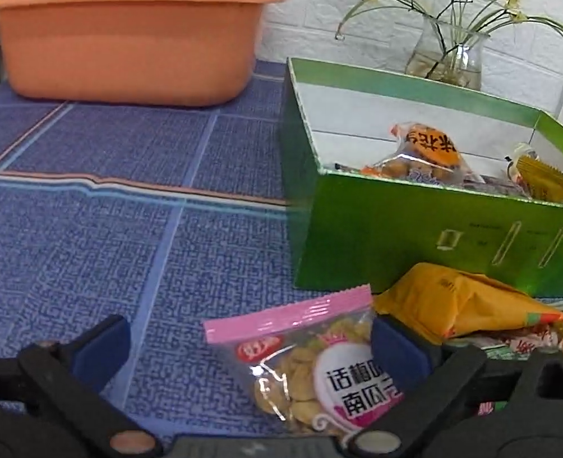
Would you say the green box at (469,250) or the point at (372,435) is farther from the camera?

the green box at (469,250)

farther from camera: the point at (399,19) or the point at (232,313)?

the point at (399,19)

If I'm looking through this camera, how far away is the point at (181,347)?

6.9 inches

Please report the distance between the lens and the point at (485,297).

6.3 inches

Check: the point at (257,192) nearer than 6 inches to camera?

no

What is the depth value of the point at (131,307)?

7.4 inches

